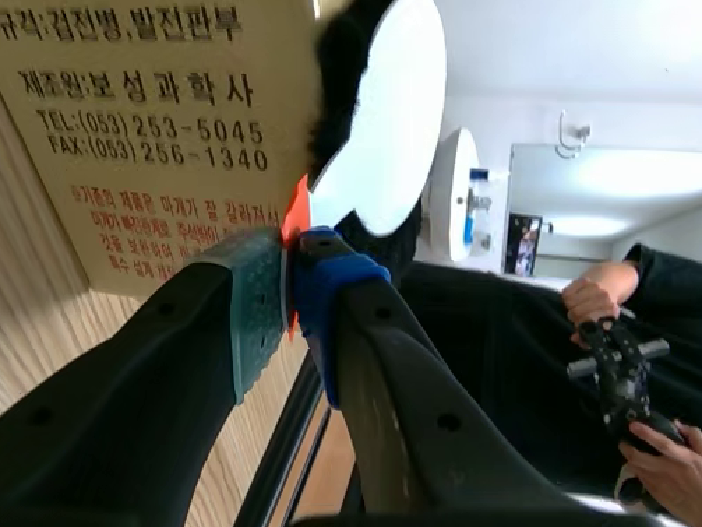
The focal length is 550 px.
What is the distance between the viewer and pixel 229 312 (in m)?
0.097

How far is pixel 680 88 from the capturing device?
212.2 centimetres

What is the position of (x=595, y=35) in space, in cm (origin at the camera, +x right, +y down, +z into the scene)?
(84.2, -78.5, 184.2)

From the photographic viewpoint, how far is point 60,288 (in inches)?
7.79

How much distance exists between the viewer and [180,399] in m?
0.083

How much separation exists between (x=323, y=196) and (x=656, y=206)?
9.307ft

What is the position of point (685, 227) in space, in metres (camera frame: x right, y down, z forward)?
(1.562, -0.170, 2.542)

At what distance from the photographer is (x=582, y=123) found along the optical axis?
2.403 m

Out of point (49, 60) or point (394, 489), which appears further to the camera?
point (49, 60)

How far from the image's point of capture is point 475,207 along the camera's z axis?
101.10 inches

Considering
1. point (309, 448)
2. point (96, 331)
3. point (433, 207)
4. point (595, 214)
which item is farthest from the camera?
point (595, 214)

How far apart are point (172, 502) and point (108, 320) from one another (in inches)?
6.34

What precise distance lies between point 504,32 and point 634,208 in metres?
1.203

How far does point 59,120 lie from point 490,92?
2516 millimetres

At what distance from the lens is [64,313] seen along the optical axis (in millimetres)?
202

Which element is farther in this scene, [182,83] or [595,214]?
[595,214]

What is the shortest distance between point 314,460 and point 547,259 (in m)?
2.364

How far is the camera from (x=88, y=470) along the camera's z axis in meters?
0.063

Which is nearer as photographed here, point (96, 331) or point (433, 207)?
point (96, 331)

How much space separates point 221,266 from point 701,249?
2.801 metres

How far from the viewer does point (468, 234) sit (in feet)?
8.290

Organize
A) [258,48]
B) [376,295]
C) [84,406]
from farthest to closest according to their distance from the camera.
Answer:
[258,48]
[376,295]
[84,406]

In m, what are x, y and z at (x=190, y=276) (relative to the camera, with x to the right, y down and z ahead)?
(-0.028, 0.002, 0.096)
